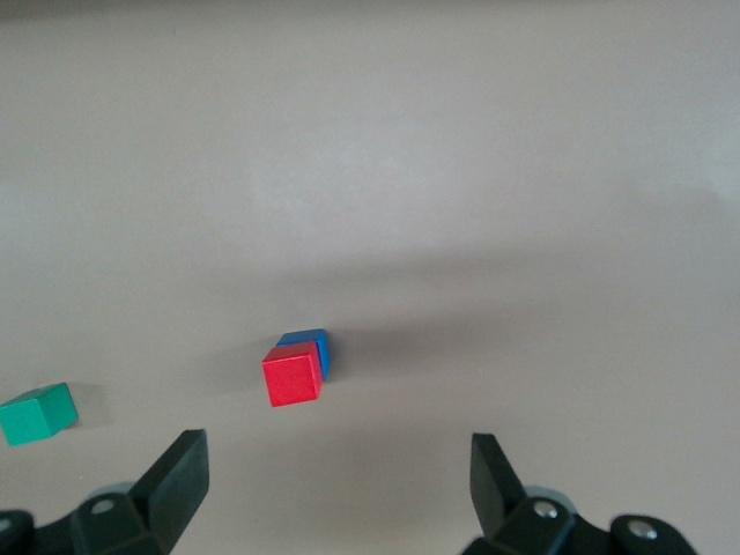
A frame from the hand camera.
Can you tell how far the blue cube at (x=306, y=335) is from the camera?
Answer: 20.0 inches
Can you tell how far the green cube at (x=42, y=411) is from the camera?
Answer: 19.7 inches
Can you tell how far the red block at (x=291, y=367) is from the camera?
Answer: 17.2 inches
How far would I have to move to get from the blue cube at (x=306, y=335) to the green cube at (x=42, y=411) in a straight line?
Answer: 12.2 inches
